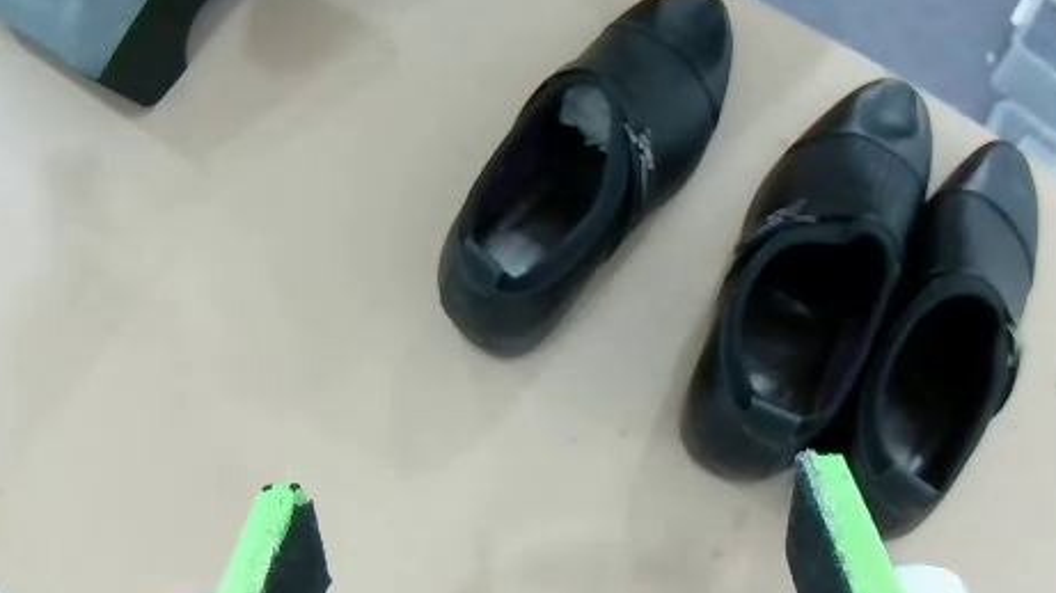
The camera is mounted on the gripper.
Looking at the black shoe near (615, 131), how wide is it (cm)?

about 8.3 centimetres

